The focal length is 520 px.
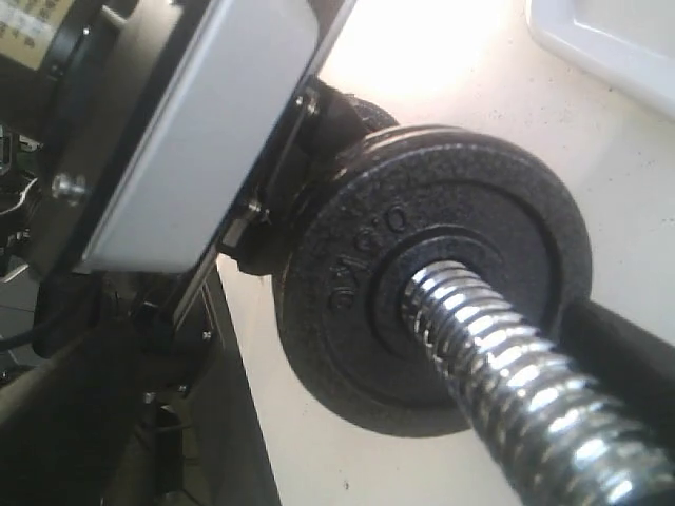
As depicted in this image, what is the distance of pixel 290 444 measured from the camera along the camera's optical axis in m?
0.362

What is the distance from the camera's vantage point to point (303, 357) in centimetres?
13.7

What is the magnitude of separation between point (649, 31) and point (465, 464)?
8.02 inches

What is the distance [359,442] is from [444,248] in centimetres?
20.7

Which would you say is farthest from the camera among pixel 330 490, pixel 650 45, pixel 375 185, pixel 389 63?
pixel 389 63

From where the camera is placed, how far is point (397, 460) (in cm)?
27.5

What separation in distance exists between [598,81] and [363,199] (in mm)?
163

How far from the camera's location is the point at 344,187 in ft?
0.407

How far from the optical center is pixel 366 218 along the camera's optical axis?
0.128 m

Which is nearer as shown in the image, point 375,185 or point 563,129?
point 375,185

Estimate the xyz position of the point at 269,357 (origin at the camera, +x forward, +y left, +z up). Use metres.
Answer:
(0.424, 0.055, -0.106)

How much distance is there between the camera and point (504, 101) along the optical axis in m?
0.275

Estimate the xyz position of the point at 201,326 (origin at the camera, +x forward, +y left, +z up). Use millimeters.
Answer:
(549, 142, -103)

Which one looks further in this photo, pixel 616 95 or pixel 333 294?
pixel 616 95

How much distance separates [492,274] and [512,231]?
0.013 metres

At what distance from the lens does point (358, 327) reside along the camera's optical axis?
13.8cm

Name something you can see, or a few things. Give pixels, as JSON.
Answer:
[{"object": "bar", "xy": [526, 390]}]

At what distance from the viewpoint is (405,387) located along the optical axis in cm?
14.8
